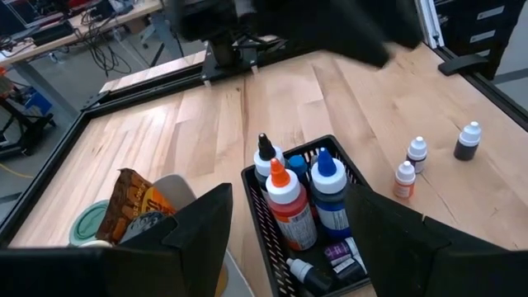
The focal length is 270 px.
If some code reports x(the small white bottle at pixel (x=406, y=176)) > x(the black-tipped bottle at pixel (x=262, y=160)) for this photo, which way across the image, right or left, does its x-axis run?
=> Right
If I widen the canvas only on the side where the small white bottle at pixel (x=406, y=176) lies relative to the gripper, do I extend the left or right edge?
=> Right
